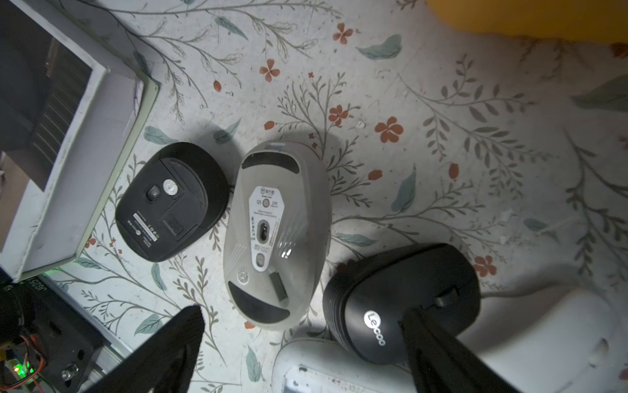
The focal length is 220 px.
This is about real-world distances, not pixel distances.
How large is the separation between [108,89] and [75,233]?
0.423ft

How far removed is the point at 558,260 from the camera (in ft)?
0.452

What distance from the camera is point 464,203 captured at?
0.473ft

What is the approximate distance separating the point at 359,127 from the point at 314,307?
5.11 inches

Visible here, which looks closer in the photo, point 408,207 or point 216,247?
point 408,207

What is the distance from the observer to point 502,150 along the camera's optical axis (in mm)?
138

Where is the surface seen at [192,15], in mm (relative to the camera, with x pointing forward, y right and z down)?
(165, -84, -124)

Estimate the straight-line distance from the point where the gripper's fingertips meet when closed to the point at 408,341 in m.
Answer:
0.045

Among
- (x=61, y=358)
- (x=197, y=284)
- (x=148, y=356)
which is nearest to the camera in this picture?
(x=148, y=356)

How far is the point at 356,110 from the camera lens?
0.151 metres

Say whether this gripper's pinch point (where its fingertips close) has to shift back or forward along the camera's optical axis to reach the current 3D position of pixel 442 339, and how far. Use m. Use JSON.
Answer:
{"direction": "back", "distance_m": 0.021}

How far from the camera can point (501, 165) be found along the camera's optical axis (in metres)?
0.138

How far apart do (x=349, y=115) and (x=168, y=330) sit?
0.144 metres

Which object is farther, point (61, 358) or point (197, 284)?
point (61, 358)

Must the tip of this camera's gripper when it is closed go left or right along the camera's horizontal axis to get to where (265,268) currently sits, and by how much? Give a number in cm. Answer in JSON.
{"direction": "left", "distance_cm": 2.3}

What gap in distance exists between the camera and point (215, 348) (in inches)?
7.44

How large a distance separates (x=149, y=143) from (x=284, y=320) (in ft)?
0.552

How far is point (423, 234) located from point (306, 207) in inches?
3.48

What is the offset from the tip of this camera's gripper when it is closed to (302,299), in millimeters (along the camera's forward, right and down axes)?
(26, -2, 4)

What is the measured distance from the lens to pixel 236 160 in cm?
17.0

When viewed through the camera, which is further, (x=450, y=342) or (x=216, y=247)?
(x=216, y=247)

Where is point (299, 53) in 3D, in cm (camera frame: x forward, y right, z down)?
(15.4, -0.3, -9.1)

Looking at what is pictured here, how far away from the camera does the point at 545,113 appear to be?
13.2cm

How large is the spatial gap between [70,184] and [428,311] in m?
0.258

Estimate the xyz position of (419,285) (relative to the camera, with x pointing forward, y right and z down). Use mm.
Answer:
(131, 69, 52)

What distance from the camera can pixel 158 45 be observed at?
17.3 cm

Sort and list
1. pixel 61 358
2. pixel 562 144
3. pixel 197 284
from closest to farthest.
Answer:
pixel 562 144 < pixel 197 284 < pixel 61 358
